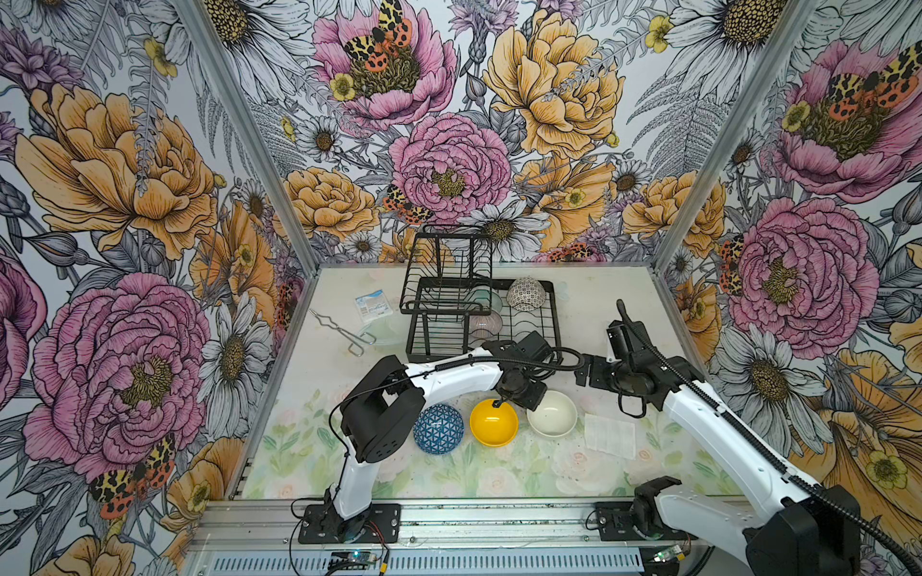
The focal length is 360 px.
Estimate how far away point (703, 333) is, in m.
1.063
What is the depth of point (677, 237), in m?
1.170
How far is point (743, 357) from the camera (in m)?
0.905
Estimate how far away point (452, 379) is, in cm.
55.6
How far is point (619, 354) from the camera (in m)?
0.657
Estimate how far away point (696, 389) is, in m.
0.521
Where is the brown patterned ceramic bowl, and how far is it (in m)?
(525, 294), 1.120 m
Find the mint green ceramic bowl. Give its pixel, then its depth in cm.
(484, 298), 81.8 cm
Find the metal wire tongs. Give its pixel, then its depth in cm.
(356, 342), 104.8 cm
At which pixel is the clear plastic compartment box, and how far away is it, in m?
(610, 436), 0.872 m
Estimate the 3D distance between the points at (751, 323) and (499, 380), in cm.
67.5
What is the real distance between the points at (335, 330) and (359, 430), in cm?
62.4
